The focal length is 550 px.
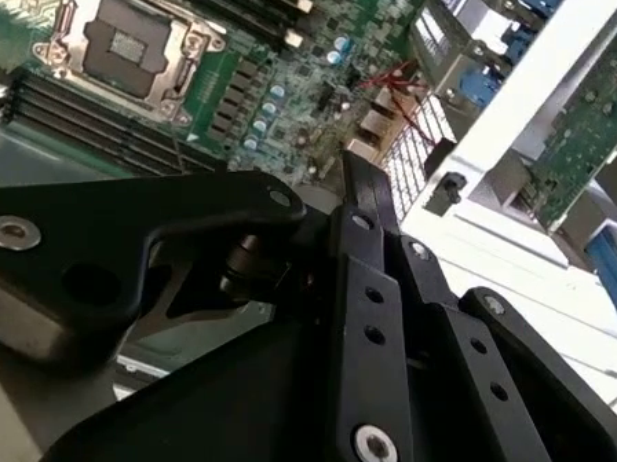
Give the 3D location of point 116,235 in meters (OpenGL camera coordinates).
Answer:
(-0.028, -0.001, -0.080)

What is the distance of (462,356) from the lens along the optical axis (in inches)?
3.39

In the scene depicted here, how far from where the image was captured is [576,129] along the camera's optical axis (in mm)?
319

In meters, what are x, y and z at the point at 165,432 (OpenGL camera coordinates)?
(-0.016, -0.022, -0.062)

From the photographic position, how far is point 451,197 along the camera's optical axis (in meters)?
0.207

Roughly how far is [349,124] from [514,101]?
0.170 m

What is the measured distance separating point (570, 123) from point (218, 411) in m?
0.324

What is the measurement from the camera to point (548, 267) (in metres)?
0.436

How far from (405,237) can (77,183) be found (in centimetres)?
7.2

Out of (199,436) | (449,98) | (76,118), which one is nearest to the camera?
(199,436)

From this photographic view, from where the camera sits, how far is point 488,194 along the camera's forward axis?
15.51 inches

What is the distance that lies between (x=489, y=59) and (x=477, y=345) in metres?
0.153

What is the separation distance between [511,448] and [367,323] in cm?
2.6

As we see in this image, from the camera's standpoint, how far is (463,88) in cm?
21.5

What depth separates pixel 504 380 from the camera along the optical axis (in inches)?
3.39

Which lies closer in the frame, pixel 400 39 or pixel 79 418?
pixel 79 418

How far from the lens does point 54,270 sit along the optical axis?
2.76 inches

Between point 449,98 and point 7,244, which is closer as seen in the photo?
point 7,244

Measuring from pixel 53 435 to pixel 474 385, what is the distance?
0.056 meters

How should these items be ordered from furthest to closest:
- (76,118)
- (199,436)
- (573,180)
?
(76,118) → (573,180) → (199,436)

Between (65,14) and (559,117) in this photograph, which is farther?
(559,117)

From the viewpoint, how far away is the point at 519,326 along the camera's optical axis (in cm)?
11.1

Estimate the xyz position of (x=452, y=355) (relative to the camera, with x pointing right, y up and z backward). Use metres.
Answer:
(0.023, -0.020, -0.087)
